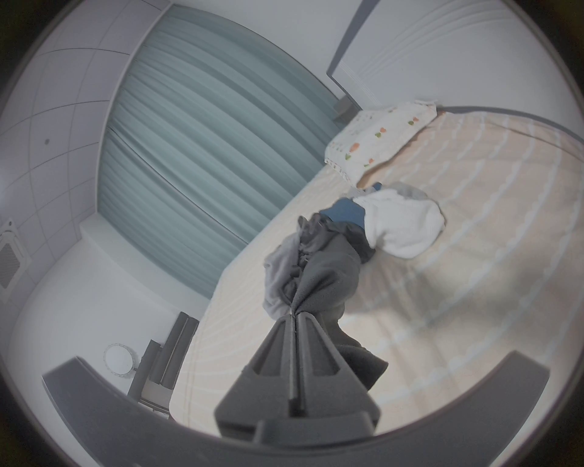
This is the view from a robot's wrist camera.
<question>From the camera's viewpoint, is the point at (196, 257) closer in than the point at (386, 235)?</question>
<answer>no</answer>
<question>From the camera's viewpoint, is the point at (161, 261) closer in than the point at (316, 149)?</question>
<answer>no</answer>
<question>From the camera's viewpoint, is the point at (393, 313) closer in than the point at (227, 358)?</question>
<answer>yes</answer>
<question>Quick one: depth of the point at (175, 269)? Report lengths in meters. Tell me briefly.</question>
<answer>About 2.22m from the camera.</answer>
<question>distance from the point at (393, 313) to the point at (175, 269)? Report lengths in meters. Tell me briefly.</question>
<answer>Roughly 2.93m.</answer>
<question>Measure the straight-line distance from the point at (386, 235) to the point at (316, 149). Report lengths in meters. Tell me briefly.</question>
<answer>Somewhere around 1.29m.</answer>
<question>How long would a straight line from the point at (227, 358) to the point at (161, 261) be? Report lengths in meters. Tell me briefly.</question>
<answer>Best guess: 2.55m.</answer>
